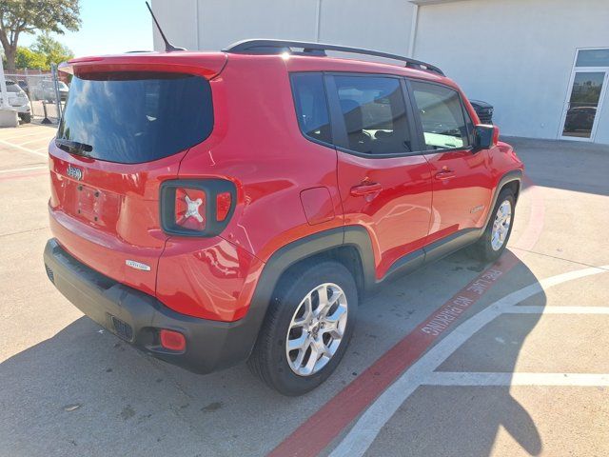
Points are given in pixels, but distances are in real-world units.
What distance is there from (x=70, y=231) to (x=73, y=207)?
148 mm

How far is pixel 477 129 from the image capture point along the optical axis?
3.90 meters

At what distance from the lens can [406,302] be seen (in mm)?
3873

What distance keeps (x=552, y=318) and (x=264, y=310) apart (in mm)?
2696

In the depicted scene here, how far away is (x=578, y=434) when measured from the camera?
239 cm

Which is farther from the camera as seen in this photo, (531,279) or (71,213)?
(531,279)

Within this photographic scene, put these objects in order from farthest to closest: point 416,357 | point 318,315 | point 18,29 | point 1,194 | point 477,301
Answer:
point 18,29
point 1,194
point 477,301
point 416,357
point 318,315

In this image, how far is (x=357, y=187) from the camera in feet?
8.47

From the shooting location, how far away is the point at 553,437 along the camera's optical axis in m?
2.37

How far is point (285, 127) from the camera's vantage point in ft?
7.44

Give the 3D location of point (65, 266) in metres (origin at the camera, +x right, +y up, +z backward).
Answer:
(-1.38, -0.22, -2.54)

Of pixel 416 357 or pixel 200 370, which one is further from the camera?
pixel 416 357

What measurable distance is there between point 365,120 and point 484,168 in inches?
69.4

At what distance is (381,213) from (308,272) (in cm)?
69

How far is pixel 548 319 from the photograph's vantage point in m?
3.63

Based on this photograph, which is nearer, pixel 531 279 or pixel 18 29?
pixel 531 279

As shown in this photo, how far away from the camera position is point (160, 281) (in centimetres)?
206

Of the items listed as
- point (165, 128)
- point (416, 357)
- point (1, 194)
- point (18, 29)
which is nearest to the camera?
point (165, 128)

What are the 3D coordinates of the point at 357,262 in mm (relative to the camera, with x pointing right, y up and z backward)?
(334, -214, -2793)

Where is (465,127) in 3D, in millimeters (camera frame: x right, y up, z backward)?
(1435, 902, -3930)

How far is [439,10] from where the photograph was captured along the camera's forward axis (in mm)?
17125

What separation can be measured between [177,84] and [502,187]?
3.64 metres

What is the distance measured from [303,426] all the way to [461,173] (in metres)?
2.38
